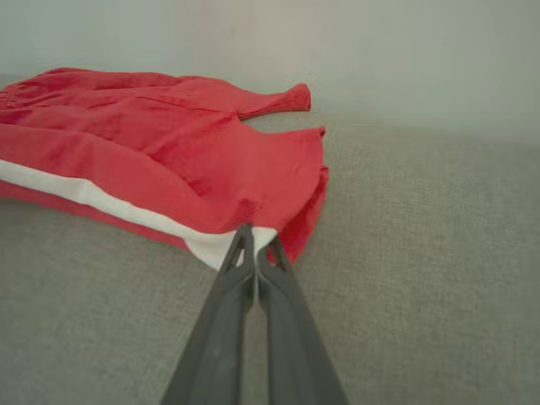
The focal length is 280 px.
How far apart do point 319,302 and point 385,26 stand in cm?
35.3

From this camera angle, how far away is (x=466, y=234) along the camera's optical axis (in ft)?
0.593

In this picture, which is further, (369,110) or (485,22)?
(369,110)

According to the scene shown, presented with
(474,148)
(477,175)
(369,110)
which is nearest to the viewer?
(477,175)

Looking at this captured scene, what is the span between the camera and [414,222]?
0.187 m

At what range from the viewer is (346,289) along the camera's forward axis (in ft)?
0.516

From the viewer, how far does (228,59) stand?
43.8 centimetres

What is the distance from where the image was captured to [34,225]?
0.629 feet

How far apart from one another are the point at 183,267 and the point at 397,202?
15.3cm

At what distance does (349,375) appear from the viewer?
0.130m

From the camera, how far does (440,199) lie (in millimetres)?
200

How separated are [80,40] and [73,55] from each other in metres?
0.045

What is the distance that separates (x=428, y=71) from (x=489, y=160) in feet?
0.638

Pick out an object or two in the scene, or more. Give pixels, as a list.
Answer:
- red garment (132, 146)

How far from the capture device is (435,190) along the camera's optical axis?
20.6 centimetres

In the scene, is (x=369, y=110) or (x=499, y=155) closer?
(x=499, y=155)

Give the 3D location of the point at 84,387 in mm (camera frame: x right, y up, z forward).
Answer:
(-96, -95, 130)

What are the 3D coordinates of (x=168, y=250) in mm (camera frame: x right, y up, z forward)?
(-66, -31, 176)
